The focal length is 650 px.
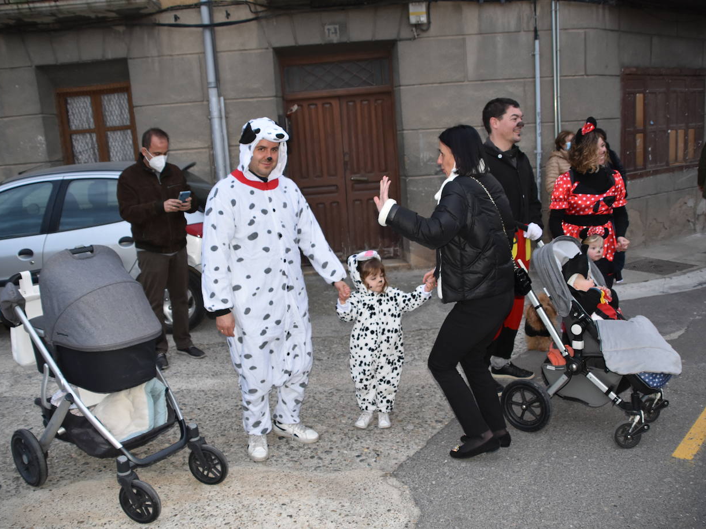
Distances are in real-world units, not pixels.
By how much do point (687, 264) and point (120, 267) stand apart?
7.12 m

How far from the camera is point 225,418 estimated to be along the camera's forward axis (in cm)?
451

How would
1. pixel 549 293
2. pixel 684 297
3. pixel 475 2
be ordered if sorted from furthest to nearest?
1. pixel 475 2
2. pixel 684 297
3. pixel 549 293

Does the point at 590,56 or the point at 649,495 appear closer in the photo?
the point at 649,495

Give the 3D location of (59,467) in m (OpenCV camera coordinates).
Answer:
(-1.76, 1.22, 3.94)

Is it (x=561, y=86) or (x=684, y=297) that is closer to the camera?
(x=684, y=297)

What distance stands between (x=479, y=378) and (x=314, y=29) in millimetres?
5730

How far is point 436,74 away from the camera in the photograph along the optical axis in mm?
8209

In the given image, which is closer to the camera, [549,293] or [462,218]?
[462,218]

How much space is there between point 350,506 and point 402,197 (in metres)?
5.81

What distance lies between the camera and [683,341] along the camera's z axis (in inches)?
215

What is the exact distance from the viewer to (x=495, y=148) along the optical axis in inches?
171

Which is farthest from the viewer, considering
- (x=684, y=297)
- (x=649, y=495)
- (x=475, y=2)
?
(x=475, y=2)

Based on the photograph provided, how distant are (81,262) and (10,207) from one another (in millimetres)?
3230

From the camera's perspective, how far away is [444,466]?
3.67 metres

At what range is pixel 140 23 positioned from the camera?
319 inches

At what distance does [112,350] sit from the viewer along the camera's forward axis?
11.1ft

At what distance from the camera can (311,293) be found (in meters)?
7.81

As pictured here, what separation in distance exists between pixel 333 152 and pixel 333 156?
0.05m

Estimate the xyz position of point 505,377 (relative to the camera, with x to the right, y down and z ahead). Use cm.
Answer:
(112, 84, 483)

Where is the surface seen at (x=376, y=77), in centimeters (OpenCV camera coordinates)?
(31, -244, 849)

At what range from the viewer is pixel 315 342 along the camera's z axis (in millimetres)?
6048

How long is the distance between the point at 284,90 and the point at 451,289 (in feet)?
18.8
